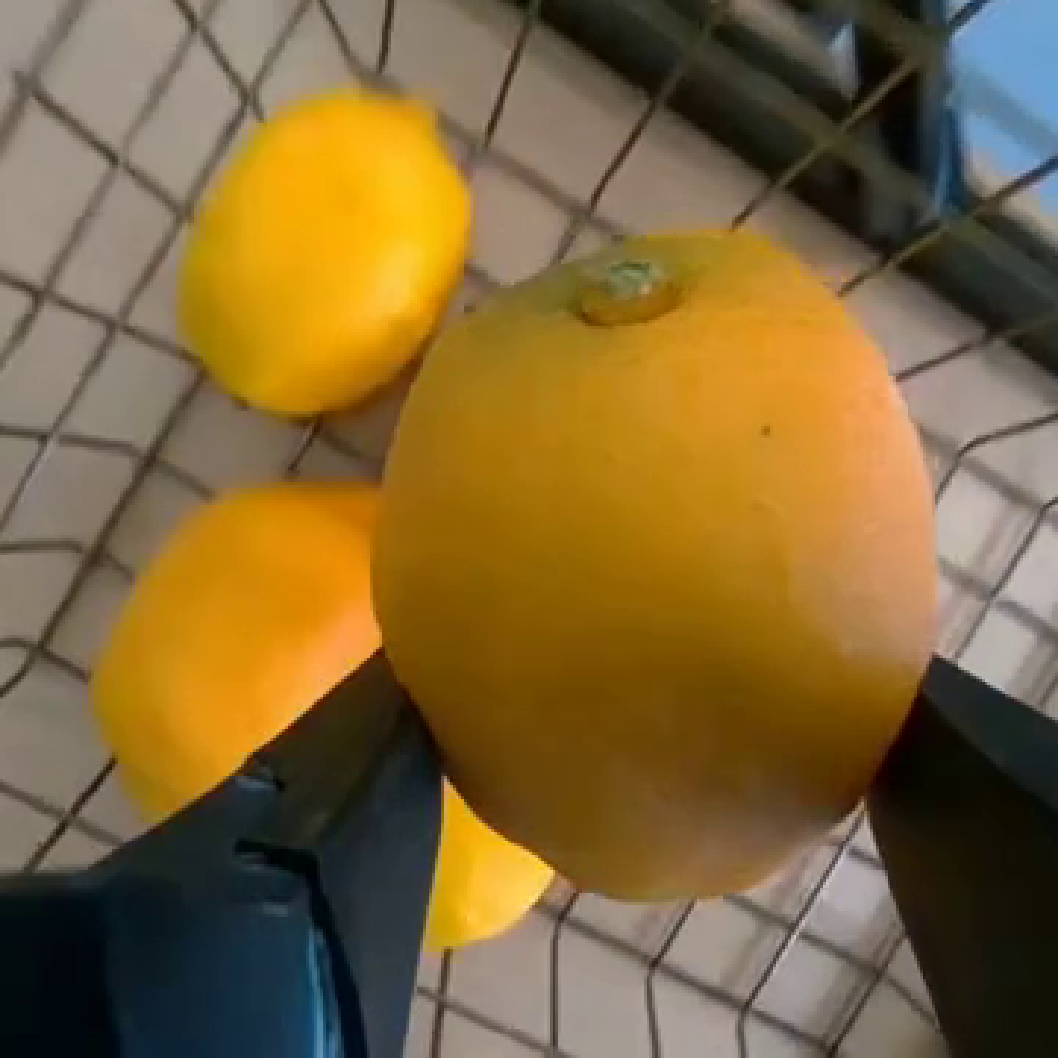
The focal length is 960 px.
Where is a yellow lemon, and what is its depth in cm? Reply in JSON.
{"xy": [327, 245], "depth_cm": 18.2}
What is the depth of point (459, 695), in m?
0.087
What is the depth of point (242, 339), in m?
0.184
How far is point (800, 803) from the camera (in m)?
0.088
